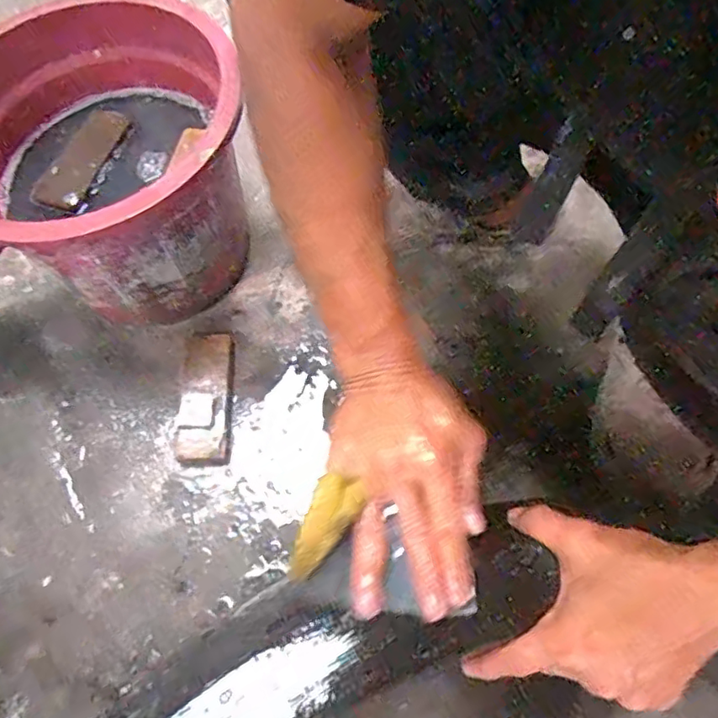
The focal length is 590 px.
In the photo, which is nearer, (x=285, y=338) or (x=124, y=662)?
(x=124, y=662)

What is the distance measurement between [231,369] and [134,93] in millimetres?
316

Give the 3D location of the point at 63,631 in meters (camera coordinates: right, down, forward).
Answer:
(-0.268, 0.246, 0.523)

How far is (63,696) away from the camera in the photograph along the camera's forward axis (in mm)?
497

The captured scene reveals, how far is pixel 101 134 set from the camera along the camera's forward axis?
0.615m

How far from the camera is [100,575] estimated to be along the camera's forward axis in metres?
0.538

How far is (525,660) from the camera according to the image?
350 mm

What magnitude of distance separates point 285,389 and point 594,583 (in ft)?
1.098

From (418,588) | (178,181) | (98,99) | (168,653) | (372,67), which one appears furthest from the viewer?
(98,99)

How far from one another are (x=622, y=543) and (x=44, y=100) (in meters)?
0.662

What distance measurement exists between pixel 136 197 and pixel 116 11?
0.788 ft

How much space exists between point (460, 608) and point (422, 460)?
0.288 feet

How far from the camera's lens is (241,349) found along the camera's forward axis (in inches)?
24.25

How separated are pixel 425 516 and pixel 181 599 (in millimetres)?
283

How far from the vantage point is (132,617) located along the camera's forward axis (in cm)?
52.1

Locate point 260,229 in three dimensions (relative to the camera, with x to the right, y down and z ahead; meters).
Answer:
(-0.117, -0.151, 0.680)

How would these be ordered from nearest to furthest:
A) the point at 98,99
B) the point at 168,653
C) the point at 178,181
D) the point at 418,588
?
1. the point at 418,588
2. the point at 178,181
3. the point at 168,653
4. the point at 98,99

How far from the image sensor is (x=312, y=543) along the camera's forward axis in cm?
34.6

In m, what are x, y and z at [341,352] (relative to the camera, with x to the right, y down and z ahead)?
(-0.012, -0.004, 0.387)

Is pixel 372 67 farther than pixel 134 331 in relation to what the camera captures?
No

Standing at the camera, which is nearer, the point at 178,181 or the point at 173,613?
the point at 178,181

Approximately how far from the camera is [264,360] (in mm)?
611

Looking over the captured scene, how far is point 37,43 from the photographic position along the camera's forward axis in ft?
1.794
